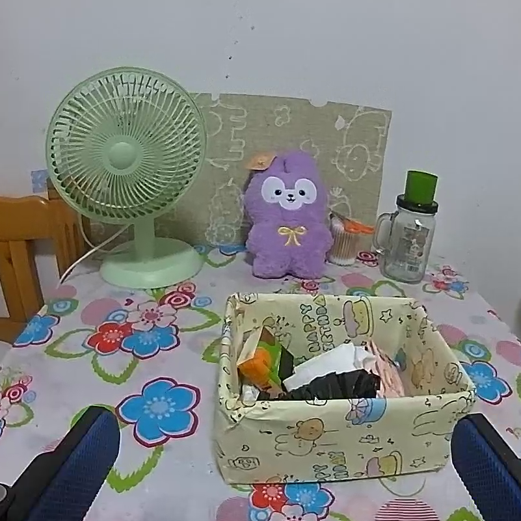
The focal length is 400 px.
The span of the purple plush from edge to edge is 126 mm.
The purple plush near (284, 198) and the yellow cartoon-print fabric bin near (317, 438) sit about 445 mm from each other.
